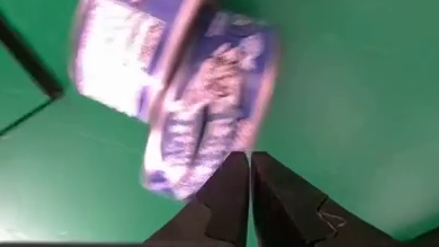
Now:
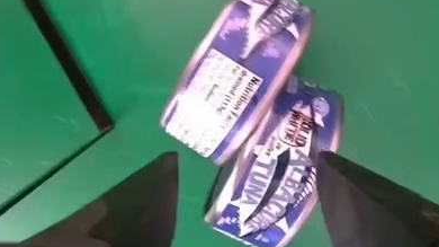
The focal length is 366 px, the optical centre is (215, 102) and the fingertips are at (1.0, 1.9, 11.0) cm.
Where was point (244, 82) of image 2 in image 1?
[142, 31]
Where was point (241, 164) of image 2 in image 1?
[160, 123]
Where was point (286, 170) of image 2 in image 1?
[206, 128]
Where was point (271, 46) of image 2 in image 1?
out of view
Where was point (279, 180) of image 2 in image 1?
[201, 138]
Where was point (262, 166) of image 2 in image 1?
[182, 124]
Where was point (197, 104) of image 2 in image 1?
[97, 62]
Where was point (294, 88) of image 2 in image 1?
[218, 29]
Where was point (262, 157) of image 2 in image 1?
[181, 114]
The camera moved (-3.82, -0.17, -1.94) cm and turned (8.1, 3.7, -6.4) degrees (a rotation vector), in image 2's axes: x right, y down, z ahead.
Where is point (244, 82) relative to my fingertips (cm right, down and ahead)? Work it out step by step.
In image 1: (142, 31)
Lens distortion: small
Without the rotation = (142, 31) rotated by (-8.1, -3.7, 6.4) degrees = (124, 74)
Shift in x = 124 − 244 = -120 px
Pixels from centre = 124 − 215 = -91 px
Depth = (focal length × move right − pixels from centre × move ahead) ÷ shift = (366 × (-3.82) − (-91) × (-1.94)) ÷ (-120) = (-1398.12 − 176.54) ÷ (-120) = -1574.66 ÷ (-120) = 13.1 cm
Right of the camera = (x − centre x) × depth ÷ focal length = (244 − 215) × 13.1 ÷ 366 = 1.0 cm
Down from the camera = (y − centre y) × depth ÷ focal length = (82 − 102) × 13.1 ÷ 366 = -0.7 cm
From the fingertips = (right, down, depth) − fingertips = (1.0, -0.7, 13.1) − (1.0, 1.9, 11.0) = (0.0, -2.6, 2.1) cm
Is that point where the fingertips would close? no
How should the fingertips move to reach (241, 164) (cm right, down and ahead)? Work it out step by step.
In image 1: (160, 123)
Lens distortion: small
Without the rotation = (160, 123) rotated by (-8.1, -3.7, 6.4) degrees = (129, 168)
Shift in x = 129 − 241 = -112 px
Pixels from centre = 129 − 215 = -86 px
Depth = (focal length × move right − pixels from centre × move ahead) ÷ shift = (366 × (-3.82) − (-86) × (-1.94)) ÷ (-112) = (-1398.12 − 166.84) ÷ (-112) = -1564.96 ÷ (-112) = 14.0 cm
Right of the camera = (x − centre x) × depth ÷ focal length = (241 − 215) × 14.0 ÷ 366 = 1.0 cm
Down from the camera = (y − centre y) × depth ÷ focal length = (164 − 102) × 14.0 ÷ 366 = 2.4 cm
From the fingertips = (right, down, depth) − fingertips = (1.0, 2.4, 14.0) − (1.0, 1.9, 11.0) = (0.0, 0.5, 3.0) cm
Is that point where the fingertips would close? no
